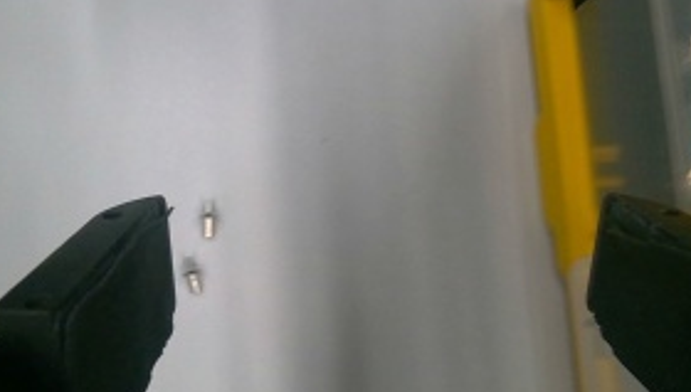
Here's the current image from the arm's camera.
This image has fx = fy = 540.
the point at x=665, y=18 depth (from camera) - 8 in
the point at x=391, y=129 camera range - 11 in
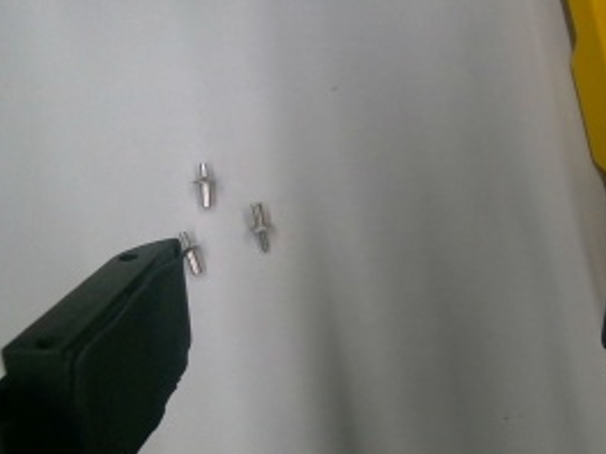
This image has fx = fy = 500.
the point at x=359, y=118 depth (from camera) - 8 in
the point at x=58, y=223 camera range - 8 in
